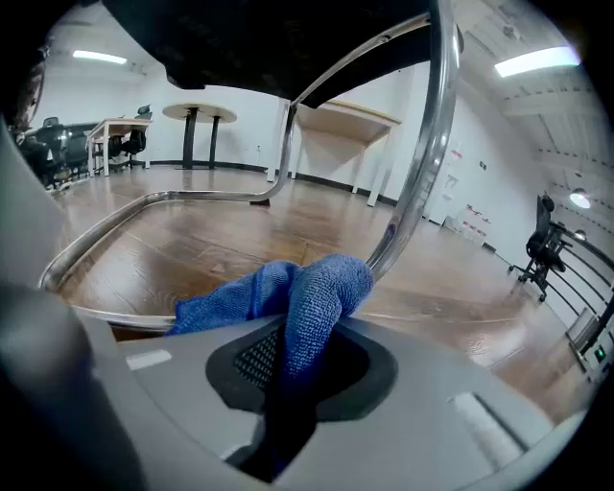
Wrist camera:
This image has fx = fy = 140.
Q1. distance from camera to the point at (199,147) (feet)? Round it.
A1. Approx. 6 feet.

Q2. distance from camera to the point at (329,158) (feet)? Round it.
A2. Approx. 6 feet.

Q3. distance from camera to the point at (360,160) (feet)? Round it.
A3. Approx. 6 feet.

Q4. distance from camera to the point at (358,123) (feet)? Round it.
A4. Approx. 3 feet.

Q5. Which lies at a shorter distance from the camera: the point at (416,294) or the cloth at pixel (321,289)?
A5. The cloth at pixel (321,289).

